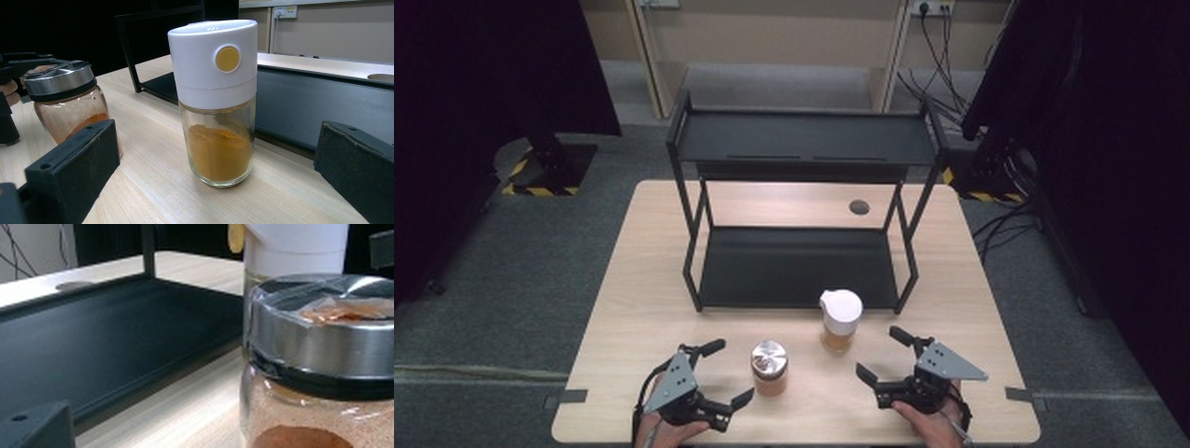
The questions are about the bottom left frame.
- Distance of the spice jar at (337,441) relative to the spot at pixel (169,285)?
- 397 mm
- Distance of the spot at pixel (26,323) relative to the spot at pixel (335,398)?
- 334 mm
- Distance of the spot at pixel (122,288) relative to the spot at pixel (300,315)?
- 390 mm
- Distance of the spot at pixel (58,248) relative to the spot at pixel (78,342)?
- 1634 mm
